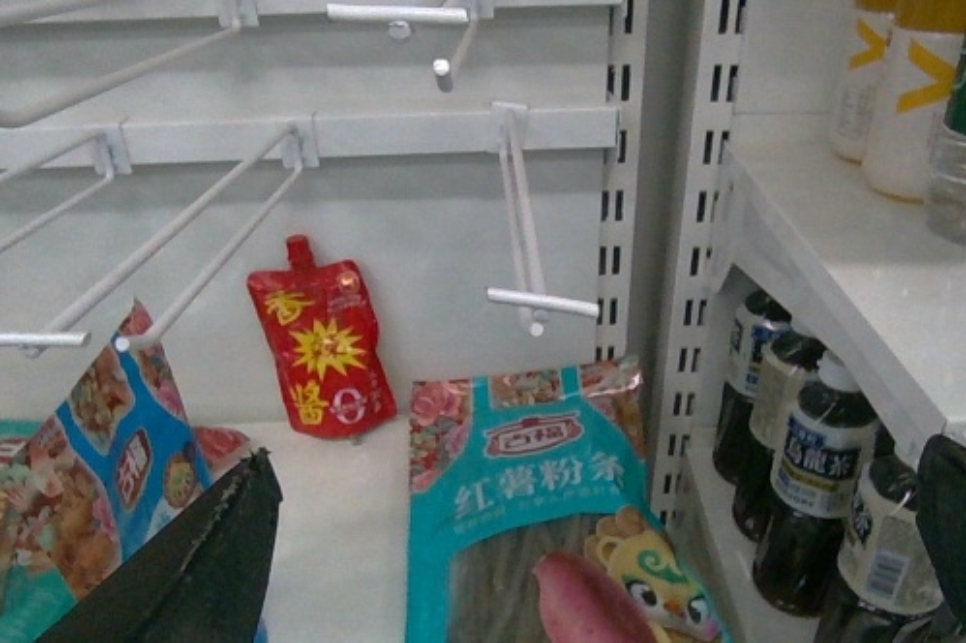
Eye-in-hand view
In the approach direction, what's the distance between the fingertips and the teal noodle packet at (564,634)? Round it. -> Roughly 8 inches.
